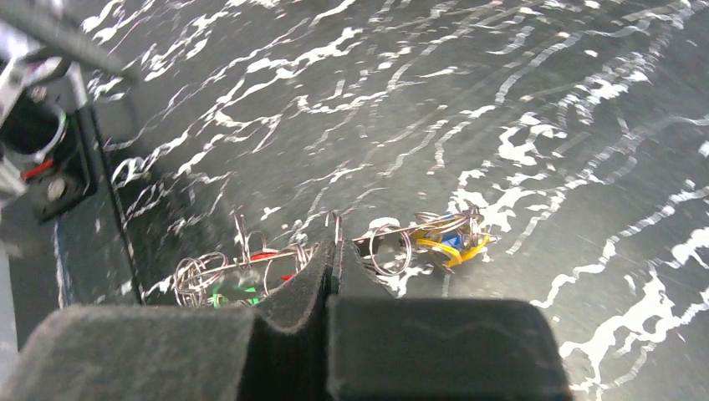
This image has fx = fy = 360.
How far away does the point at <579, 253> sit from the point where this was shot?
The range from the camera to the point at <579, 253> is 23.3 cm.
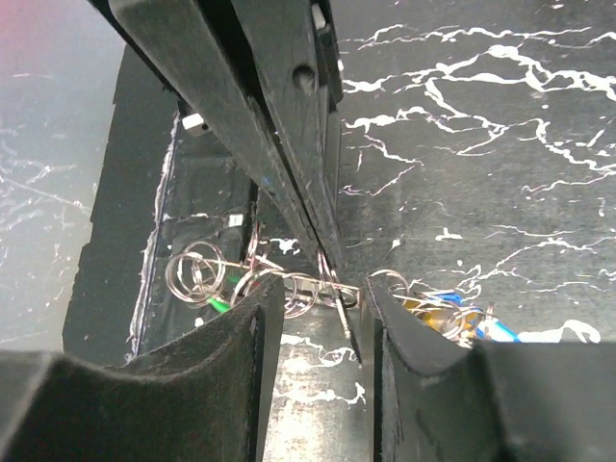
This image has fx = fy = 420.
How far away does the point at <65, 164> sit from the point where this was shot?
The range from the camera to the point at <65, 164> is 34.6 cm.
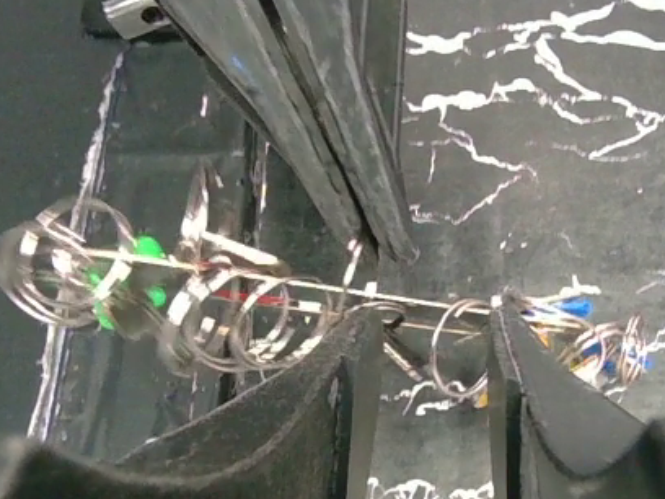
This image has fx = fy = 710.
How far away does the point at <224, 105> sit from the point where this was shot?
The range from the camera to the point at <224, 105> is 33.5 cm.
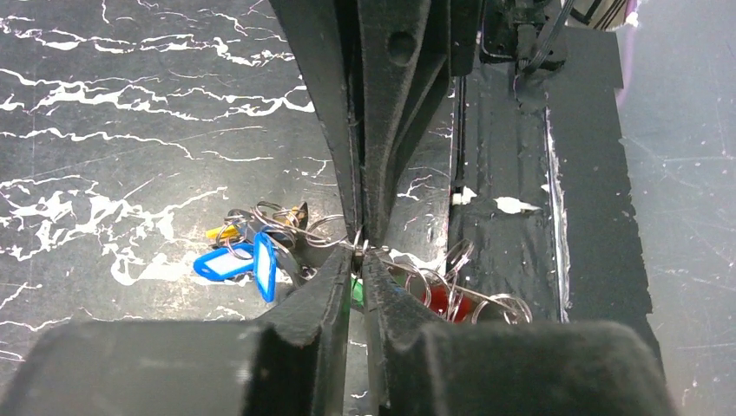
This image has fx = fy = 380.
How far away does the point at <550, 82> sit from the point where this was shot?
The range from the camera to the point at <550, 82> is 30.1 cm.
